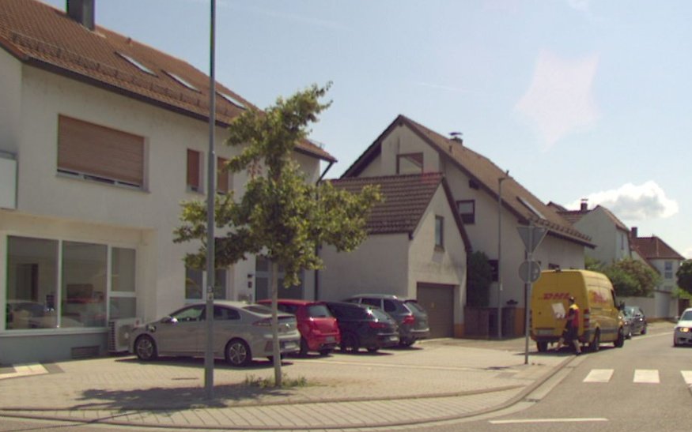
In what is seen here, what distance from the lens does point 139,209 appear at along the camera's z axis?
21.4 metres

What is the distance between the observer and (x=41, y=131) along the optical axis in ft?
61.5

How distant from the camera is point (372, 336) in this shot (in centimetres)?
2183

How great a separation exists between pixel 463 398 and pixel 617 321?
55.1 feet

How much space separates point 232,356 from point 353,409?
7.40 metres

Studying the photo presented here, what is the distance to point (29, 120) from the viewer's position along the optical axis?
18.5 meters

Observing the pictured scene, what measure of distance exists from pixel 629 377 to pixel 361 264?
521 inches

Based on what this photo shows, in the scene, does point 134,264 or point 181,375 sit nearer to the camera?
point 181,375

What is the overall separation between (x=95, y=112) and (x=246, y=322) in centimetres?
668

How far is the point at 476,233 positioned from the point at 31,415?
2755 cm

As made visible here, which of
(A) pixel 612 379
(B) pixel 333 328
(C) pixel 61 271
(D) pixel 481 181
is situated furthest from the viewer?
(D) pixel 481 181

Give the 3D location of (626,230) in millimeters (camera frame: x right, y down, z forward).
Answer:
(20567, 1039, 57034)

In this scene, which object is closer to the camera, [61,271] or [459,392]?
[459,392]

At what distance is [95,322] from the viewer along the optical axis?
71.4 ft

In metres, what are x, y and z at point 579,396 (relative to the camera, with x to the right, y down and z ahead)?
(4.04, 3.04, 13.31)

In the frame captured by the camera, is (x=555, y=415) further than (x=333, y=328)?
No

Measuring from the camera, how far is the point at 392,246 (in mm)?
27847

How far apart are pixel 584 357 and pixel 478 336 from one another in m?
9.00

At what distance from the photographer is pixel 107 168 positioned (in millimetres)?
20686

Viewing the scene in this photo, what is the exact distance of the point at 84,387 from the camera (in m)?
13.8

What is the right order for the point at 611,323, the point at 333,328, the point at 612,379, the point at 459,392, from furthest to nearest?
the point at 611,323 > the point at 333,328 > the point at 612,379 > the point at 459,392

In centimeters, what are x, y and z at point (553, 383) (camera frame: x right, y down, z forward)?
(423, 332, 1570)

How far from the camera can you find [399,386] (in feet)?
45.0
